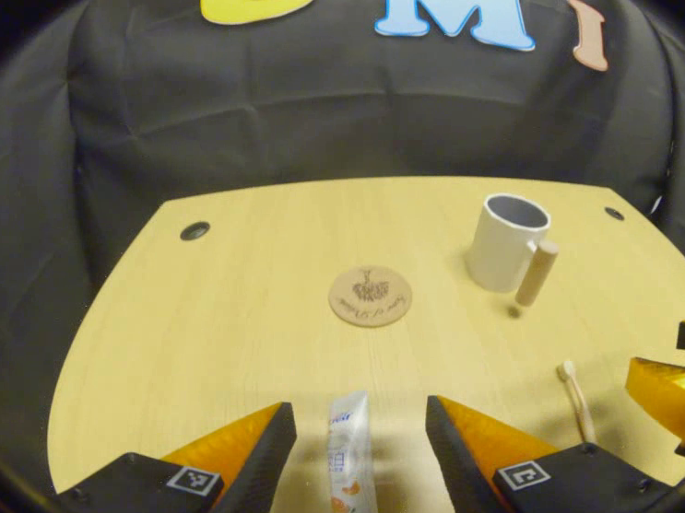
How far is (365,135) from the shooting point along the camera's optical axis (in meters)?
0.720

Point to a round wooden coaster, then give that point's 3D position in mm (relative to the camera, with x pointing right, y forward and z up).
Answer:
[370, 296], at (31, 330, -51)

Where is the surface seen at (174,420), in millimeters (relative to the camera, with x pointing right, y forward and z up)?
(-173, 219, -184)

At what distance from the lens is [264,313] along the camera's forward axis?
0.321 meters

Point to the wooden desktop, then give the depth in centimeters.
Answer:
(238,339), 29.4 centimeters

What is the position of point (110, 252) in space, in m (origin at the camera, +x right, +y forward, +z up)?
(-0.943, 0.927, 0.036)

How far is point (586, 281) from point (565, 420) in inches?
9.51

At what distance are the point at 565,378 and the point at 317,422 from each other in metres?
0.258

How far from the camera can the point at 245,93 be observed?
0.632 m

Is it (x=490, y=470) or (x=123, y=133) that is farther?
(x=123, y=133)

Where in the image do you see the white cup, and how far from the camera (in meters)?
[507,242], 0.284 meters

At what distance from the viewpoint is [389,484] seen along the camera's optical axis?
17.0 centimetres

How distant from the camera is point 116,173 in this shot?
2.386 ft

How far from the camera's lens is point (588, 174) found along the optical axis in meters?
0.569

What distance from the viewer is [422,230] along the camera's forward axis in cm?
43.0

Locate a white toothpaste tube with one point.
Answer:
[351, 477]

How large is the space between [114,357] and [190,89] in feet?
2.458

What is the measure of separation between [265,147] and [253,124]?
8.3 cm

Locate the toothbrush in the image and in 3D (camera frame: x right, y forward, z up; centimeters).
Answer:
[575,399], at (24.3, 19.9, -16.4)

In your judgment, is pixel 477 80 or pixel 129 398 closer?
pixel 129 398

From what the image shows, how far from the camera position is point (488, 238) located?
12.06 inches

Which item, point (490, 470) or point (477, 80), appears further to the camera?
point (477, 80)
